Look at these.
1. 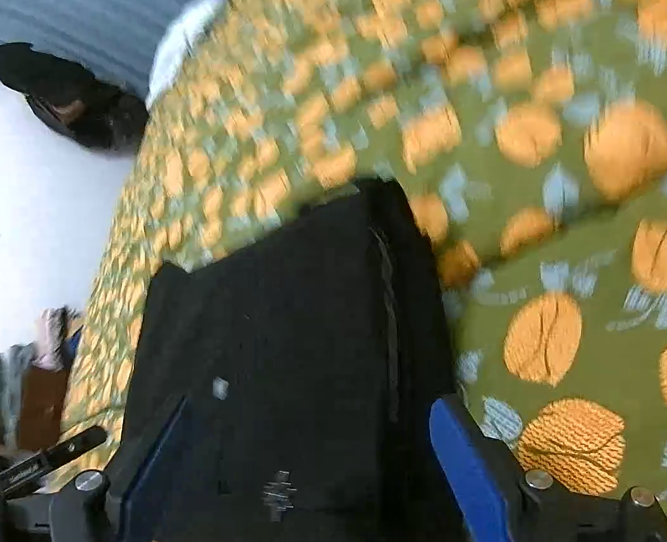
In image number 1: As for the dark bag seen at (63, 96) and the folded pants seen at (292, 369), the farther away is the dark bag.
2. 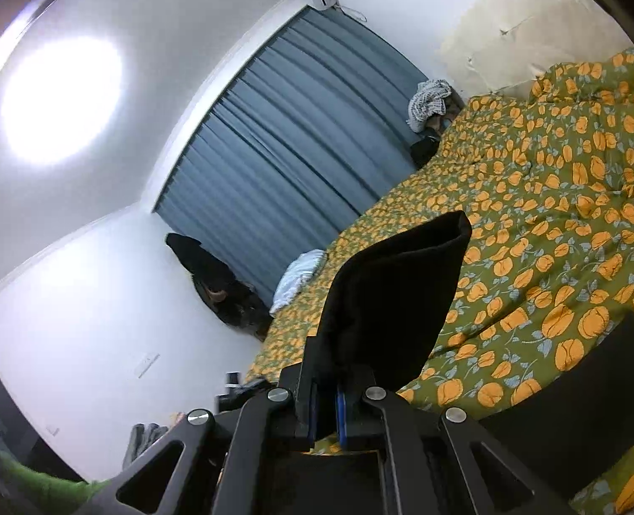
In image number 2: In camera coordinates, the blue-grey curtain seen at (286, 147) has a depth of 220cm.
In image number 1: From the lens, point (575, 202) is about 16cm away.
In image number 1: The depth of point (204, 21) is 114cm.
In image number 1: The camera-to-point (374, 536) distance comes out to 12cm.
